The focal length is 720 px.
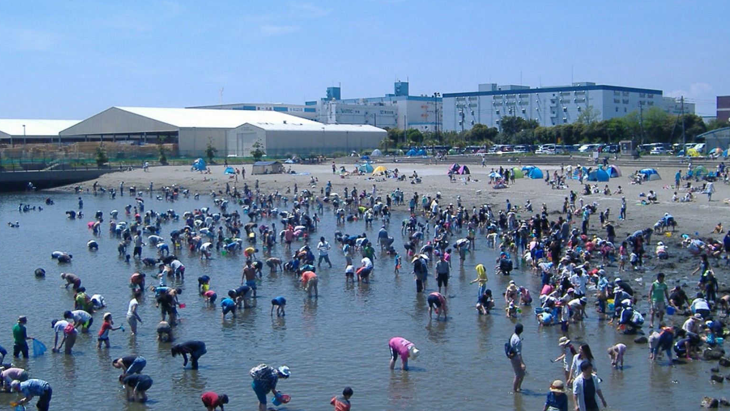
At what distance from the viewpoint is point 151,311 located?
18774 mm

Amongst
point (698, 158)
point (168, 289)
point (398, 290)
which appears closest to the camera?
point (168, 289)

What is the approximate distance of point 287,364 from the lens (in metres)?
14.4

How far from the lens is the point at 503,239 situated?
28217mm

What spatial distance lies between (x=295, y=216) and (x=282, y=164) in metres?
33.6

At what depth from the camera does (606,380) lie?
1303 cm

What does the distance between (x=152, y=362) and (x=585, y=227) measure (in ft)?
64.8

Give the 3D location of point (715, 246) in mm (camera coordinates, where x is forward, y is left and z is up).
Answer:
(24357, -11640, -1353)

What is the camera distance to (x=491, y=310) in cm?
1828

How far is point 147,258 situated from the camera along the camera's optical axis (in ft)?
83.6

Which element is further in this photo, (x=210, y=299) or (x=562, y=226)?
(x=562, y=226)

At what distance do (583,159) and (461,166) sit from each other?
10.7m

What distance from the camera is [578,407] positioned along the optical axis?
1025 cm

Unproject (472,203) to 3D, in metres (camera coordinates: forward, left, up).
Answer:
(41.12, -6.06, 0.10)

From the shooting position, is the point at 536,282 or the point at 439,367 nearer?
the point at 439,367

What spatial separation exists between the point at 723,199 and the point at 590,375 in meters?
28.7

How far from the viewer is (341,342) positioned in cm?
1593

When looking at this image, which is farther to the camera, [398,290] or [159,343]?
[398,290]

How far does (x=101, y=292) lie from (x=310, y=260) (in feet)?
21.8

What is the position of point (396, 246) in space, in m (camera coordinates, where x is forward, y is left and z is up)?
(30.03, -1.29, -1.68)

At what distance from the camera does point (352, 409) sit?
11890 mm

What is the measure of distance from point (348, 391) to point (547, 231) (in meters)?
20.0

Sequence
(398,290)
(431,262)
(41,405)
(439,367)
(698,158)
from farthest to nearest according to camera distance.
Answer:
1. (698,158)
2. (431,262)
3. (398,290)
4. (439,367)
5. (41,405)
